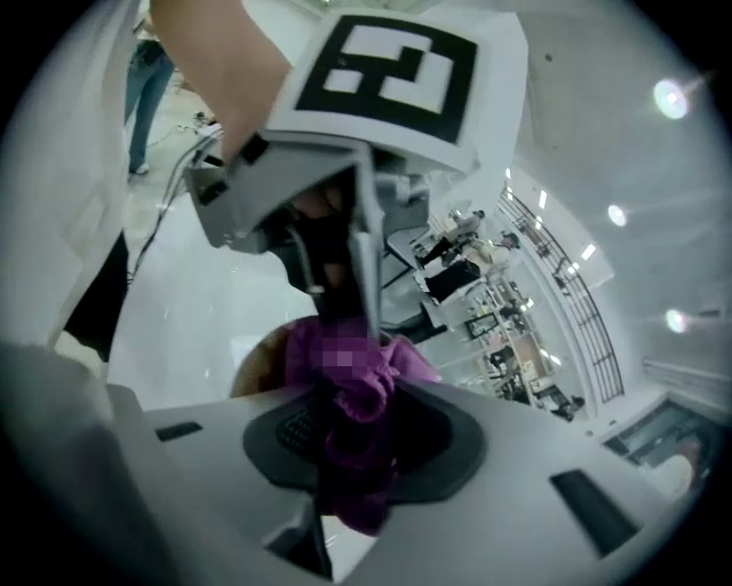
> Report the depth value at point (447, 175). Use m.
2.016
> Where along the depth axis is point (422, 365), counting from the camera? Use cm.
8.9
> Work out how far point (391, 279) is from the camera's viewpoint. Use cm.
129.2
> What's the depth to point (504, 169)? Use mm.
2129
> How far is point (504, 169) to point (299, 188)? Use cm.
375.9
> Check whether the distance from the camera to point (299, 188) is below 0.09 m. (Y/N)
Y
